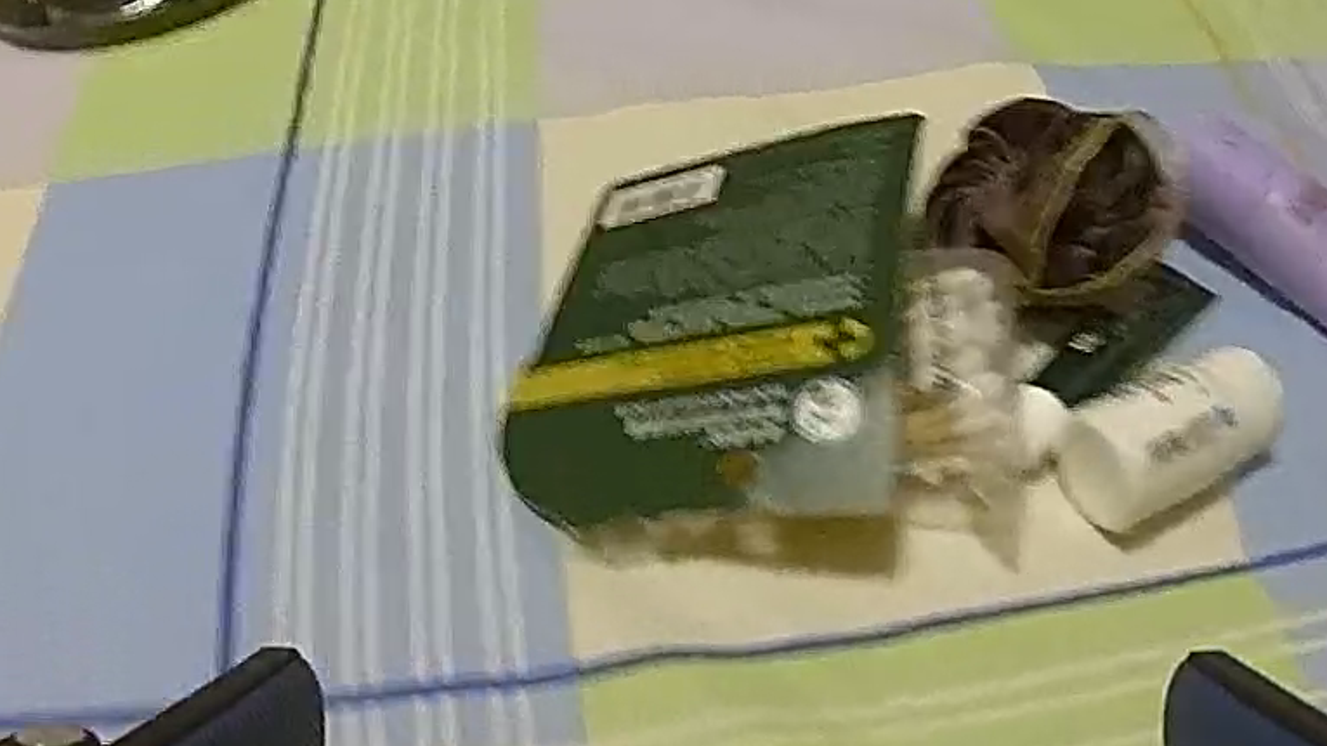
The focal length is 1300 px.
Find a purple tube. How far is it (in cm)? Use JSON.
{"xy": [1270, 214], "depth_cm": 30.6}
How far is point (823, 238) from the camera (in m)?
0.279
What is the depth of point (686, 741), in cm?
23.4
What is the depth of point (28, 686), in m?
0.234
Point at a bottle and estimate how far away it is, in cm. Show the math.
Location: (1173, 434)
Edges: (1142, 376), (1199, 491)
Size in the image = sqrt((1199 - 1142)**2 + (491 - 376)**2) = 128 px
Physical size ~ 2.7 cm
Distance = focal length * physical size / size in the image = 1300 * 2.7 / 128 = 27.4 cm
